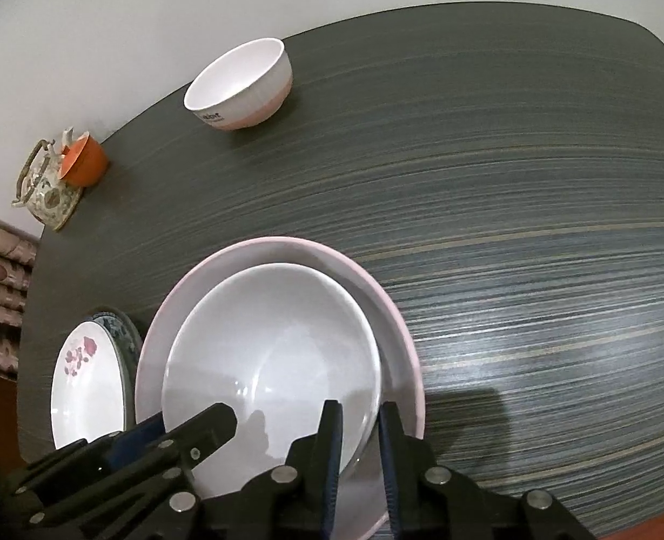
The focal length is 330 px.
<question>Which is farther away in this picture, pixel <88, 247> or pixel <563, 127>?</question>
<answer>pixel <88, 247></answer>
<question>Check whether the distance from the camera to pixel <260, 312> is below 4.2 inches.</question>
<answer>no</answer>
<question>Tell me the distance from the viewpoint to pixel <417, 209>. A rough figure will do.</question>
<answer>approximately 9 inches</answer>
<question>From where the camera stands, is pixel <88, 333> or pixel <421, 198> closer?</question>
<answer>pixel <421, 198></answer>
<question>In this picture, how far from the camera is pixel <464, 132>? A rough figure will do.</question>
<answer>approximately 10 inches</answer>
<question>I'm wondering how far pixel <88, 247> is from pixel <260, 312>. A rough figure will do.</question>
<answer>approximately 15 inches</answer>
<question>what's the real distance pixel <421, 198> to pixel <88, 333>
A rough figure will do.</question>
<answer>approximately 13 inches</answer>
